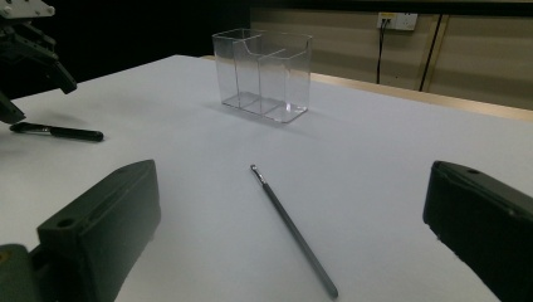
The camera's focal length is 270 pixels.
is the organizer seen at (264, 76) thinner than 9 inches across
yes

The organizer seen at (264, 76) or the thin dark brush seen at (292, 229): which one is nearer the camera?
the thin dark brush

